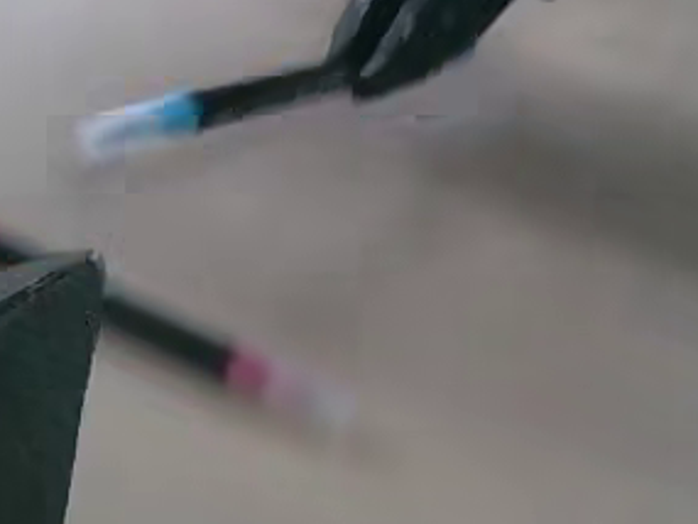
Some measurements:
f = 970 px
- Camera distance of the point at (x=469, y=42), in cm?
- Approx. 30.0 centimetres.
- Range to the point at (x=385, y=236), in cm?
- Approx. 27.4 centimetres.
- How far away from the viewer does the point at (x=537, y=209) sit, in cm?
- Approx. 28.9 centimetres.
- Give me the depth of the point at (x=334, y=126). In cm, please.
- Approx. 30.6 centimetres.
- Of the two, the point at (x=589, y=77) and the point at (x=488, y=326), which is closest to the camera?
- The point at (x=488, y=326).
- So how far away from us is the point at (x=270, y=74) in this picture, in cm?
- Approx. 29.5 centimetres.
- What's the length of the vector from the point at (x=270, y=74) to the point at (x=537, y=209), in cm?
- Approx. 9.1 centimetres.
